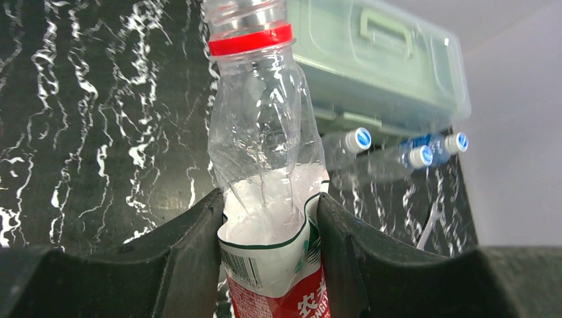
Input: Give an estimate of the distance between the spot at pixel (30, 32) and the spot at pixel (150, 60).
A: 49.6 centimeters B: 18.1 centimeters C: 29.9 centimeters
Output: B
Input: Any idea how far the spot at pixel (123, 198) is from the spot at pixel (240, 119)?
A: 42.6 centimeters B: 87.2 centimeters
Output: A
Input: Tell me the distance between the camera and the spot at pixel (548, 79).
A: 8.2 centimeters B: 33.7 centimeters C: 68.4 centimeters D: 16.6 centimeters
Output: C
Input: What's the straight distance from the spot at pixel (548, 79) over to the spot at pixel (177, 67)?
A: 85.8 centimeters B: 167.8 centimeters
Output: A
Input: Need the farther of the spot at pixel (150, 60) and the spot at pixel (240, 119) from the camera.
A: the spot at pixel (240, 119) B: the spot at pixel (150, 60)
Output: B
Input: which is deeper the spot at pixel (430, 187) or the spot at pixel (123, 198)
A: the spot at pixel (430, 187) B: the spot at pixel (123, 198)
Output: A
Input: What depth would a depth sensor at the camera report for the spot at pixel (30, 32)?
A: 84.6 centimeters B: 46.0 centimeters
Output: B
Input: Find the distance between the spot at pixel (177, 67) and the camera.
A: 54.8 centimeters B: 35.5 centimeters
Output: A
